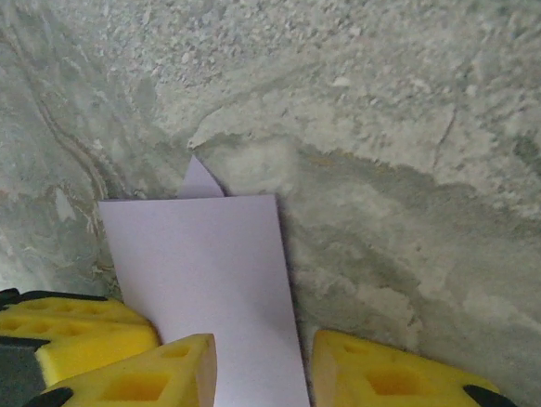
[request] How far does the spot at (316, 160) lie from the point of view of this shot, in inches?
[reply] about 3.2 in
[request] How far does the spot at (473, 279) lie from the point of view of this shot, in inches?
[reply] about 2.6 in
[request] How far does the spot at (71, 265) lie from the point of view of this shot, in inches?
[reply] about 7.5 in
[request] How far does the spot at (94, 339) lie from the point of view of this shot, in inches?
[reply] about 4.9 in
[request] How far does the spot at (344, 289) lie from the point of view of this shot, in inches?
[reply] about 3.3 in
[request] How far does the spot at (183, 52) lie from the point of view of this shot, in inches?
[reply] about 3.9 in
